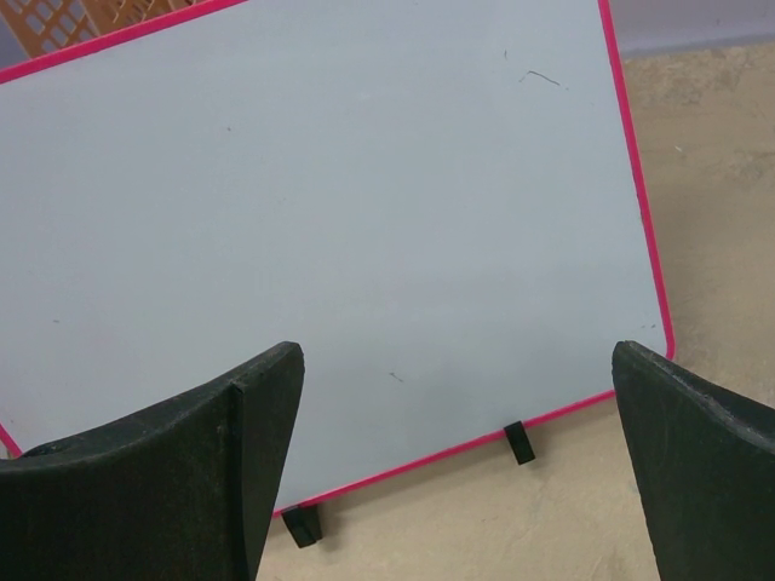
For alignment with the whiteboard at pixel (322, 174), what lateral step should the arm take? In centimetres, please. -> 7.5 centimetres left, approximately.
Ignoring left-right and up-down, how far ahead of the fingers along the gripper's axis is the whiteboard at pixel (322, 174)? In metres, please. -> About 0.152 metres, forward only.
